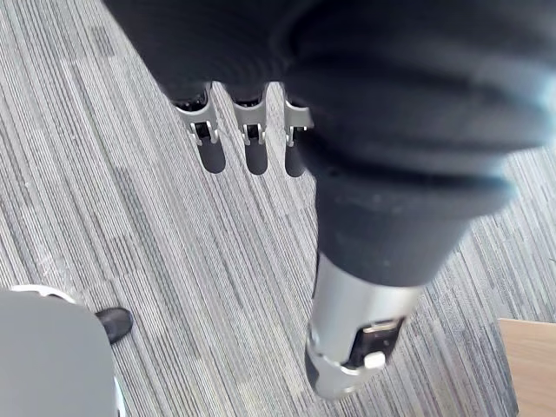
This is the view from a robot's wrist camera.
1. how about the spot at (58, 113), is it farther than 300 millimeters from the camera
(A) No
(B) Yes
(B) Yes
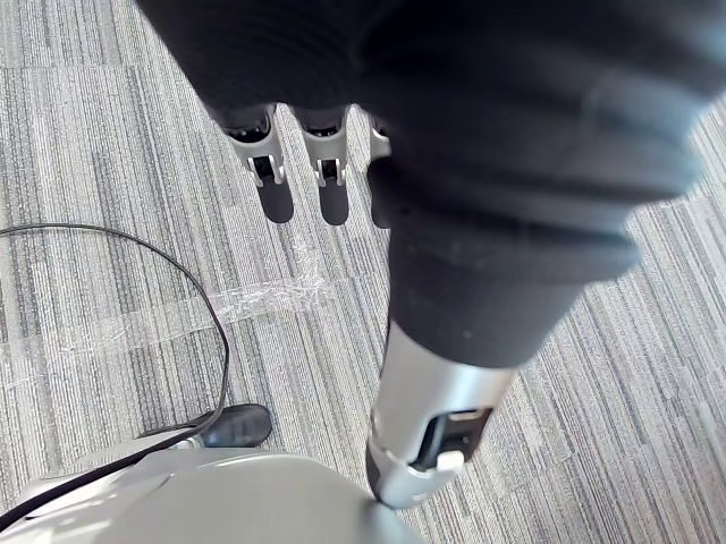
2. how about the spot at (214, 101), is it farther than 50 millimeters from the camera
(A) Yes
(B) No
(A) Yes
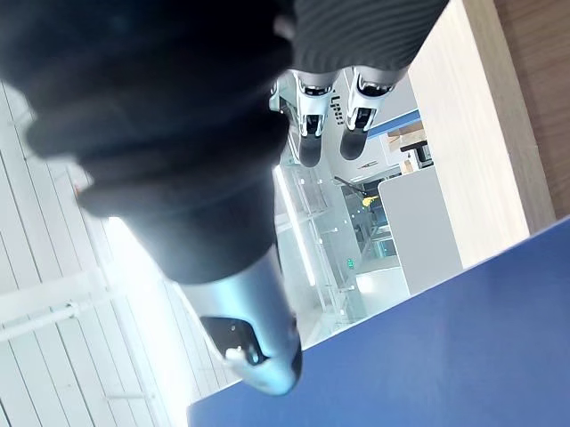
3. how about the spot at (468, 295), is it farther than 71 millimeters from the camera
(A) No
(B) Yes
(B) Yes
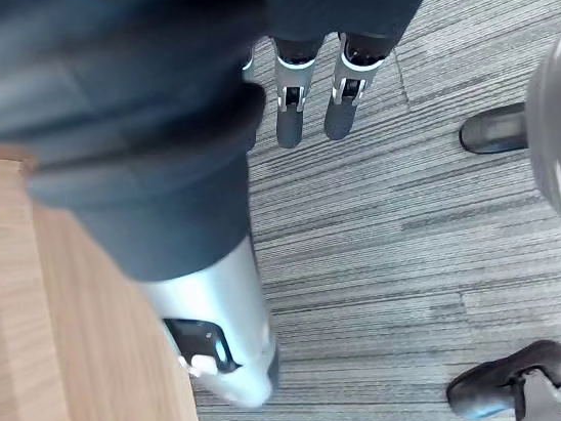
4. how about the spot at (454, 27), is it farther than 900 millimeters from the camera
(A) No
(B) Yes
(A) No
